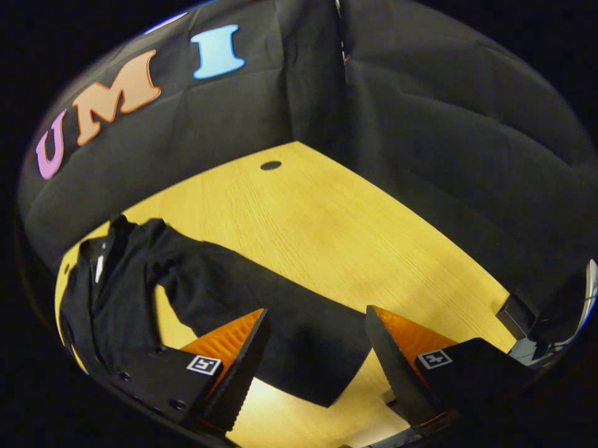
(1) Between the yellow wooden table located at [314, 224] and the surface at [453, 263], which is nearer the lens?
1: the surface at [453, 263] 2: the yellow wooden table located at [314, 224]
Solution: 1
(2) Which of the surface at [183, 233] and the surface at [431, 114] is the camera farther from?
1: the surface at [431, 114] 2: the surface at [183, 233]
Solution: 1
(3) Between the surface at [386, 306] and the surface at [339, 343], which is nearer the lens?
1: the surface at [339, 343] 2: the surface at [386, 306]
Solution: 1
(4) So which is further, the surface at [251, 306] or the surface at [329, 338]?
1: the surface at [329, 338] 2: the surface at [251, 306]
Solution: 2
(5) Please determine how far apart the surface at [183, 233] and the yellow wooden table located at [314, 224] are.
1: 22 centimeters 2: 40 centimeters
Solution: 1
